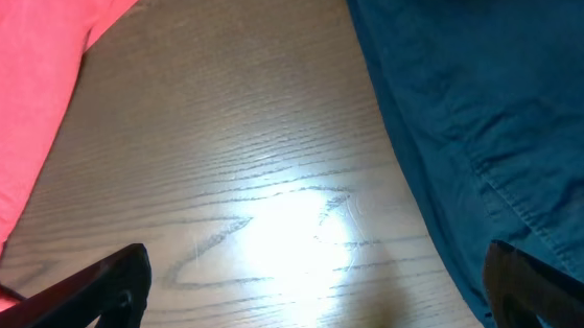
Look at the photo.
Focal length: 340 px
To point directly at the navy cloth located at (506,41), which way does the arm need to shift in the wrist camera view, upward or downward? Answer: up
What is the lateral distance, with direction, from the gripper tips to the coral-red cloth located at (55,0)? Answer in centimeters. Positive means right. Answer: -19.2
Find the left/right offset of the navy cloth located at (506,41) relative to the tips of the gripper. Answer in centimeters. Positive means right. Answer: 12.8
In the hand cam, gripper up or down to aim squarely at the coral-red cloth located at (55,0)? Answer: up
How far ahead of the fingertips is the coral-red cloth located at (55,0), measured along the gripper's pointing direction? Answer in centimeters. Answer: 19.8
